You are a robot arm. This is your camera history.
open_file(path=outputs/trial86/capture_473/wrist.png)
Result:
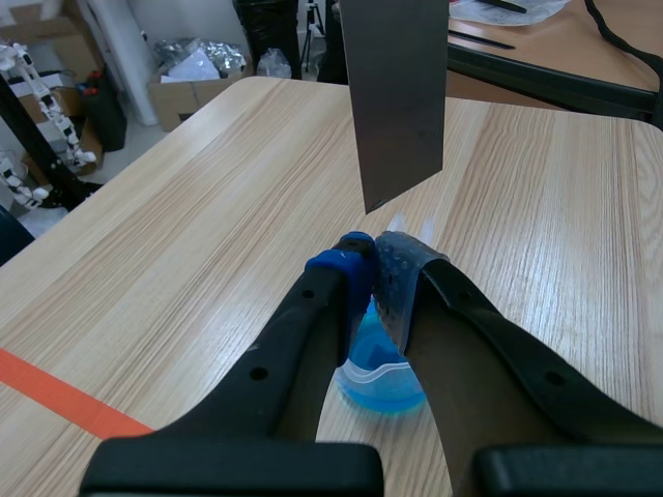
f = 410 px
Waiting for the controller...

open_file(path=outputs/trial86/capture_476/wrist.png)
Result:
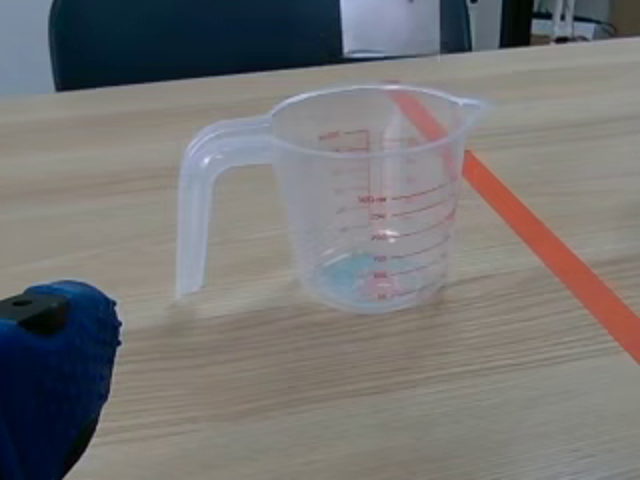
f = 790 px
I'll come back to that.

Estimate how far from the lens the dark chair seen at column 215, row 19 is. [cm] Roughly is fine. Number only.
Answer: 86
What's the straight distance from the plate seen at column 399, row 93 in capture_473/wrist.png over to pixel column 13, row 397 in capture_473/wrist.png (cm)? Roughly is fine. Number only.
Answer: 36
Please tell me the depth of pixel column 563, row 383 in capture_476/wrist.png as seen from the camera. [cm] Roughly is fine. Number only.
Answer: 33
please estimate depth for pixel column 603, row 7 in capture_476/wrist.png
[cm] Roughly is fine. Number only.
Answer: 277
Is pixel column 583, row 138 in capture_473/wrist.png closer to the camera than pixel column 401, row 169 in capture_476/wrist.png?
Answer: no
